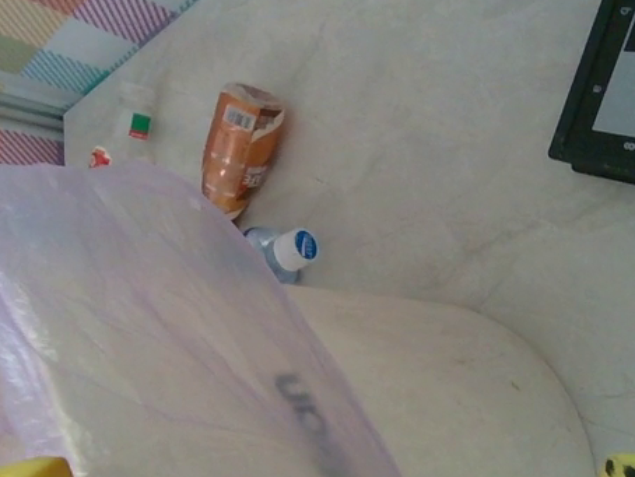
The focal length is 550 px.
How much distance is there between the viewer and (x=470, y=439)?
0.212m

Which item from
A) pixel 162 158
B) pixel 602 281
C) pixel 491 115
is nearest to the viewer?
pixel 602 281

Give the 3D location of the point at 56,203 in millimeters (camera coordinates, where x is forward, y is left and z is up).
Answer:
(151, 71, 9)

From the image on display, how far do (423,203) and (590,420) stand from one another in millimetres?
182

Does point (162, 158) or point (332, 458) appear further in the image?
point (162, 158)

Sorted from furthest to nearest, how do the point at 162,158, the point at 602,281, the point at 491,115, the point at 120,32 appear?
the point at 120,32
the point at 162,158
the point at 491,115
the point at 602,281

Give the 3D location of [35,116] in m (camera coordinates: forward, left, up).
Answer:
(0.880, 0.442, 0.190)

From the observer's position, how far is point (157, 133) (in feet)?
2.205

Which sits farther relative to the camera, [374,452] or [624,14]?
[624,14]

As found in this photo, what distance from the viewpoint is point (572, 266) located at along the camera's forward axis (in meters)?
0.328

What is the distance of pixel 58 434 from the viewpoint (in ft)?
0.335

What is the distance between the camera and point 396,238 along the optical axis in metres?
0.420

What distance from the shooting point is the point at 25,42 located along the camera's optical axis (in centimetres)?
72.6

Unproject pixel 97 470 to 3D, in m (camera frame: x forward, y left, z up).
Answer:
(0.099, 0.041, -0.043)

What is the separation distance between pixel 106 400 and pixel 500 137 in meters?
0.324

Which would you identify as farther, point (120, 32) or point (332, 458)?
point (120, 32)

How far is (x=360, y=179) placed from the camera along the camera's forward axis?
45.0 centimetres

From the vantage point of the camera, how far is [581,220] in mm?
328

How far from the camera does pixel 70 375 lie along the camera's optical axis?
0.109 meters

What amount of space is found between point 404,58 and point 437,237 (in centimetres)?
14.3

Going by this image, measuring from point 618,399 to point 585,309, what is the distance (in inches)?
2.12

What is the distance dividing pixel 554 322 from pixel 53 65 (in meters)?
0.738

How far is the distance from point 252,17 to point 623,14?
14.63 inches
